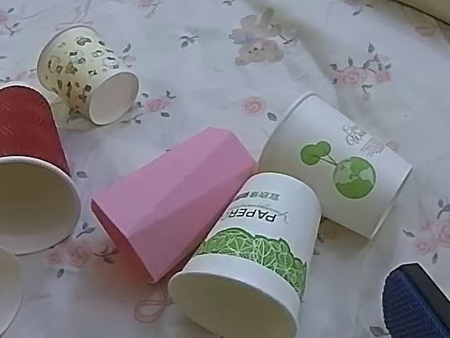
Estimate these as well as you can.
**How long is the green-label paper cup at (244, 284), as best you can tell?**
~96 millimetres

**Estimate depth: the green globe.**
~262 millimetres

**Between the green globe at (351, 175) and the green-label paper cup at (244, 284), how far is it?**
~95 millimetres

